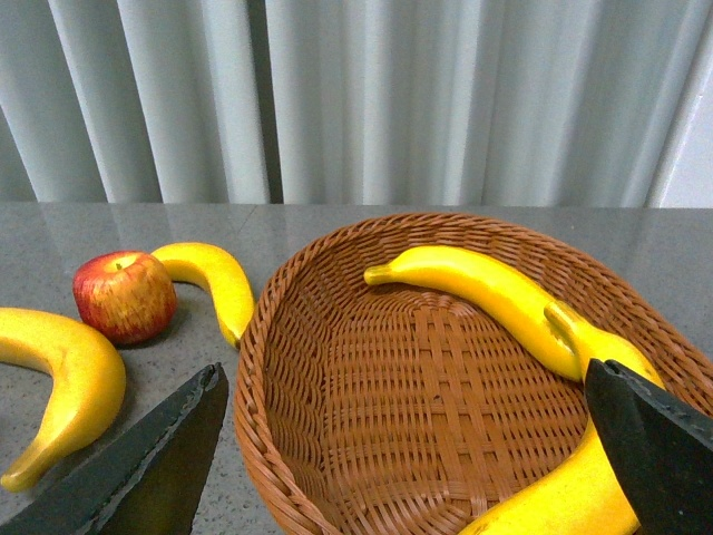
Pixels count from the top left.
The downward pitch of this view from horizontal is 29°.
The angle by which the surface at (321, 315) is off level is 56°.
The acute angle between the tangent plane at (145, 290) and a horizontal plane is 71°.
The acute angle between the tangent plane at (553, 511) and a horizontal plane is 10°.
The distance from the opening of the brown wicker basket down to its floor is 5.7cm.
